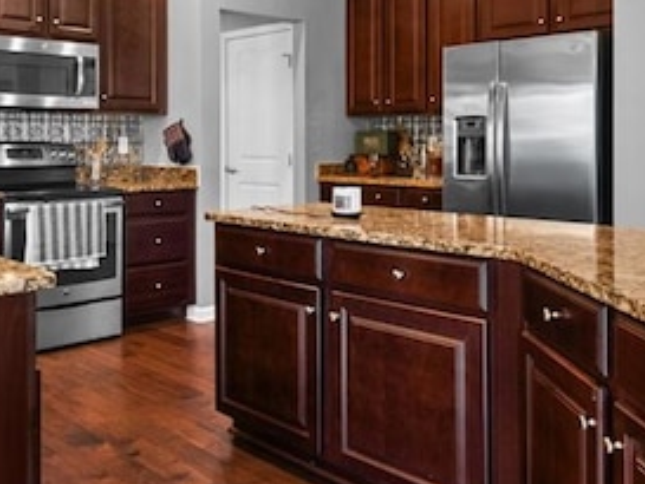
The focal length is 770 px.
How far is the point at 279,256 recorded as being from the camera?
2.56 meters

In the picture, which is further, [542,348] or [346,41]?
[346,41]

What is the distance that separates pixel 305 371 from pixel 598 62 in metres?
2.52

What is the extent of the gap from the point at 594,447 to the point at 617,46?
291cm

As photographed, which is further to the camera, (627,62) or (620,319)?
(627,62)

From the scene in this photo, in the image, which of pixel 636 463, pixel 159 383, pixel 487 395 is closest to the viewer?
pixel 636 463

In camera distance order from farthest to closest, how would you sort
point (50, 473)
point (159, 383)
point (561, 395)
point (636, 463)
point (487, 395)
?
1. point (159, 383)
2. point (50, 473)
3. point (487, 395)
4. point (561, 395)
5. point (636, 463)

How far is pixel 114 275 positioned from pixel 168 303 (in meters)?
0.47

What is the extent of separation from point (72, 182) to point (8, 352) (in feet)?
10.7

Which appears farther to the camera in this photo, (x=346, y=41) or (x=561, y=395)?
(x=346, y=41)

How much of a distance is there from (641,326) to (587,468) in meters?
0.38

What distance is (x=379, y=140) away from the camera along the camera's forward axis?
547 cm

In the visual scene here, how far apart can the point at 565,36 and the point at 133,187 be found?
2.53 meters

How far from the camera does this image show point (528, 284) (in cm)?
197

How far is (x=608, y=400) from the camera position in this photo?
5.10 feet

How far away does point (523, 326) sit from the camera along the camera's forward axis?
2014mm

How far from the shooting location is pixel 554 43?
4.19m

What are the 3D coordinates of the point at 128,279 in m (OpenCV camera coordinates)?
(-1.15, 0.22, 4.42)

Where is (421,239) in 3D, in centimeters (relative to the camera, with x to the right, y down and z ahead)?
(26, -1, 217)

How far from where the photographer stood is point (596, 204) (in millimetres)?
4135

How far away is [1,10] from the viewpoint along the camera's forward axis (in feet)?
12.7

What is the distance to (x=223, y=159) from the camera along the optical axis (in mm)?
5121

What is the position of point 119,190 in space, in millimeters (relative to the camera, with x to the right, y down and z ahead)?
(-1195, -304, 4349)
